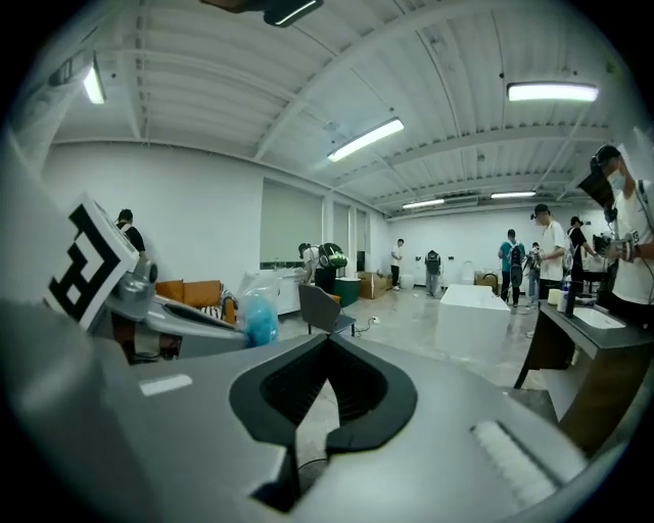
Input: camera distance: the spot at (416,157) less than the spot at (426,138)? Answer yes or no.
Output: no
Input: Quick check: how far is the spot at (426,138) from the spot at (234,269), in metres? Just the number.
Output: 3.57
Input: I'd like the distance from the camera to the spot at (359,159). Use metres. Just the number.
Output: 2.54
Input: Compared with the spot at (369,270), is the spot at (364,140) farther from the camera? Answer yes or no.
Output: no
